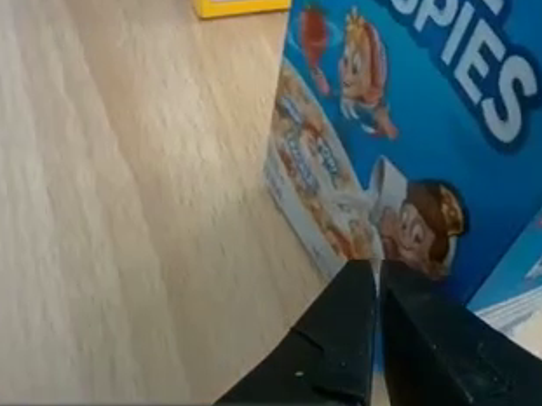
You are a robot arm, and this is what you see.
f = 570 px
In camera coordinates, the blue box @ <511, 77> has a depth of 7.3 cm.
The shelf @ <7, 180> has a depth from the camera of 16.1 cm.
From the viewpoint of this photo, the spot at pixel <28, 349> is 13.3 cm away.
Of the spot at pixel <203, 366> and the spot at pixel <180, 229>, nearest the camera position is the spot at pixel <203, 366>.
